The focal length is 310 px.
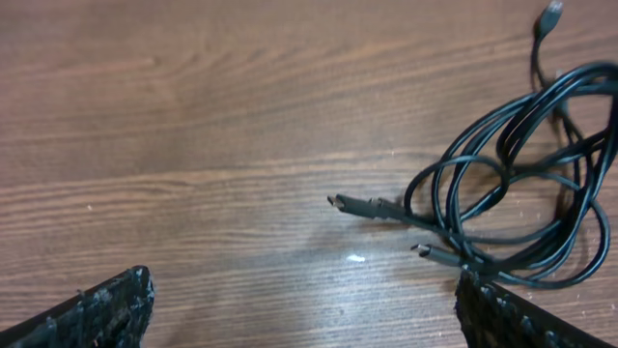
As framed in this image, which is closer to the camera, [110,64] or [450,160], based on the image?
[450,160]

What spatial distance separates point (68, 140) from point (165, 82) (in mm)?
91

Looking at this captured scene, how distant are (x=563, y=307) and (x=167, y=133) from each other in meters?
0.315

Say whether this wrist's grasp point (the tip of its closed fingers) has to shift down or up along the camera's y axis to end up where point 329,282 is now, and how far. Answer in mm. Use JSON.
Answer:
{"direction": "down", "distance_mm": 38}

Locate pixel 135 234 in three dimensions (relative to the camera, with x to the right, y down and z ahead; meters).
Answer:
(-0.124, 0.042, 0.221)

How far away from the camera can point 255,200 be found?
234 mm

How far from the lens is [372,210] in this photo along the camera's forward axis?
0.575ft

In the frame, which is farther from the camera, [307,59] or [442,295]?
[307,59]

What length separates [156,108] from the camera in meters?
0.268

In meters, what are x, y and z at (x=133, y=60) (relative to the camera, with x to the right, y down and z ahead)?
(-0.165, -0.107, 0.291)

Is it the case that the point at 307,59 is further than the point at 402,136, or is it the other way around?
the point at 307,59

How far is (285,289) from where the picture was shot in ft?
0.681

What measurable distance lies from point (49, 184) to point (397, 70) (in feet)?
0.996

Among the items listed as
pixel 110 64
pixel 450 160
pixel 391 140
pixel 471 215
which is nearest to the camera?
pixel 450 160

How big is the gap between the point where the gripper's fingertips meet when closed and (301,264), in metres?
0.123

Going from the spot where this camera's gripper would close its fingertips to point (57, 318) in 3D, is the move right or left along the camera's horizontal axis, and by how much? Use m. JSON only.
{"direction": "left", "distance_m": 0.049}

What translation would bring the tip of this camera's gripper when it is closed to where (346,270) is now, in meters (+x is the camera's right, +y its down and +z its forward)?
(0.026, 0.031, 0.119)

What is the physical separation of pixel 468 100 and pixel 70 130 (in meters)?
0.343

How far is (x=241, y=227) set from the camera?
0.738 feet

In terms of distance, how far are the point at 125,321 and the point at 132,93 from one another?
24.7 centimetres

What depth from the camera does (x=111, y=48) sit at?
0.296 meters

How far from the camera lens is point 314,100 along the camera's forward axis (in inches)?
10.81

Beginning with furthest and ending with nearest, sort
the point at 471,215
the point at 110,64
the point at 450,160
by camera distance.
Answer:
the point at 110,64 → the point at 471,215 → the point at 450,160

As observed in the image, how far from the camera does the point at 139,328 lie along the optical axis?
0.088 m

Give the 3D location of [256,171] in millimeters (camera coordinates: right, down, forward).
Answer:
(-42, -3, 244)

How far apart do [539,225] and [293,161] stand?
191 millimetres

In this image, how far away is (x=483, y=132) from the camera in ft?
0.653
